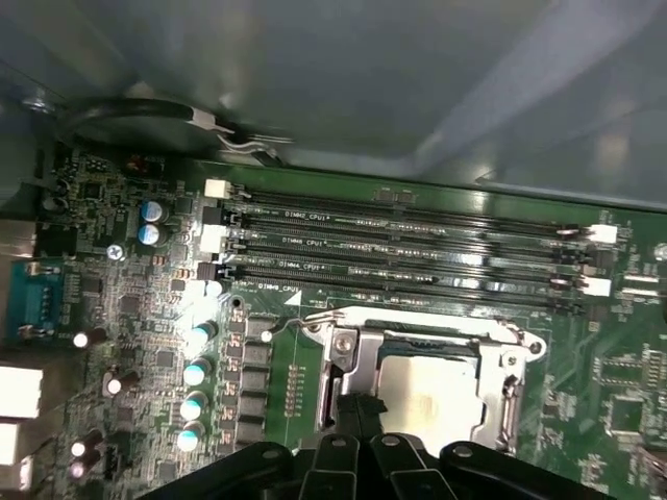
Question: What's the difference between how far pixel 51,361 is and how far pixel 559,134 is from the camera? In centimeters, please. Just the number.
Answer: 4.4

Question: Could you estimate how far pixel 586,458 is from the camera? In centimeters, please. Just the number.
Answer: 17.7

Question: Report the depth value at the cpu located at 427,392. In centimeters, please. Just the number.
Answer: 16.5

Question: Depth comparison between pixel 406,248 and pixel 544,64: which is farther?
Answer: pixel 406,248

